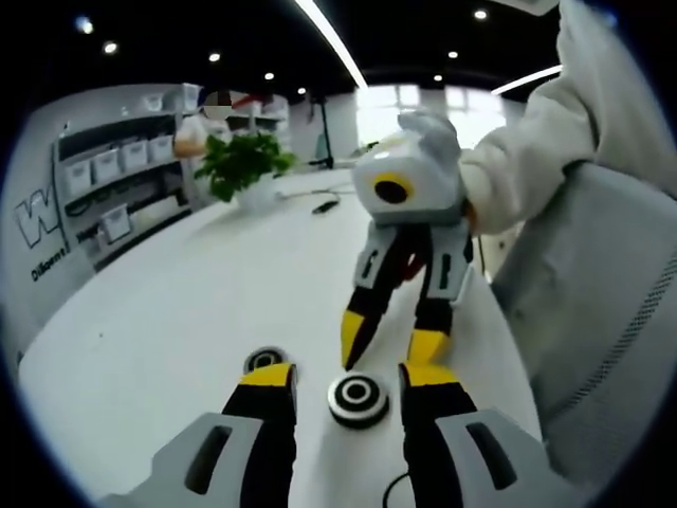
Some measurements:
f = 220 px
- the spot at (x=329, y=173)/the spot at (x=337, y=110) farther from lens: The spot at (x=337, y=110).
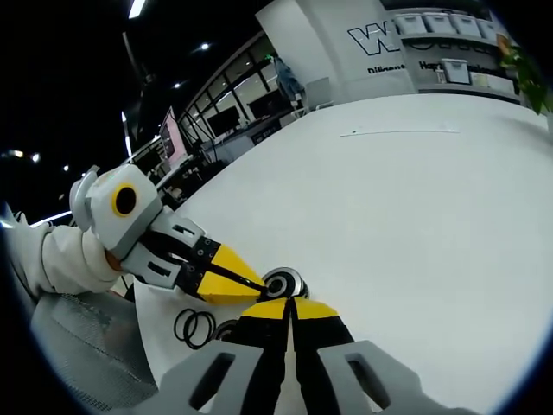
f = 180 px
- the spot at (x=303, y=161)/the spot at (x=319, y=86) farther from lens: The spot at (x=319, y=86).
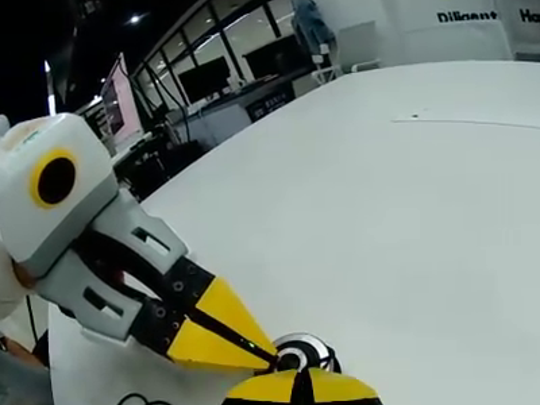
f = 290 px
- the spot at (x=365, y=199)/the spot at (x=394, y=332) farther from lens: The spot at (x=365, y=199).
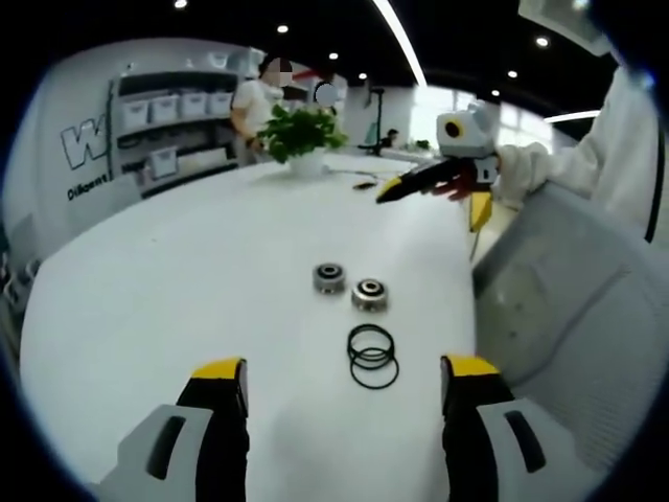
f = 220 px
- the spot at (x=269, y=72)/the spot at (x=352, y=86) farther from lens: The spot at (x=352, y=86).
